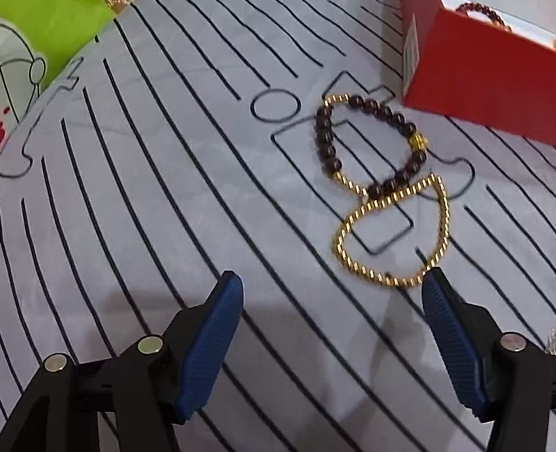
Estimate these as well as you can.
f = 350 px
Question: Any idea how far the striped bed cover at (113, 176) is from the red box at (529, 91) in inches? Leave out the unit.
Answer: 8.5

Question: Can you see whether the striped bed cover at (113, 176) or the spot at (242, 37) is farther from the camera?
Answer: spot at (242, 37)

Question: The spot at (234, 293) and the spot at (359, 195): which is further from the camera?
Answer: spot at (359, 195)

Question: Tell me which of the red box at (529, 91) and the spot at (51, 99) sits nearer to the lens.
Answer: red box at (529, 91)

Question: Depth of the spot at (310, 190) from the viewer in inches? Leave out the unit.
Answer: 6.1

Question: Give me the range from the camera to the spot at (402, 268). Answer in inches. Leave out the unit.
Answer: 5.5

Question: How far would I have to move to get from the spot at (359, 195) to the spot at (51, 99) in a straight line in inches? Leave out the unit.
Answer: 7.6

Question: camera to the spot at (335, 278) distance pls
Answer in inches. Leave out the unit.
Answer: 5.5

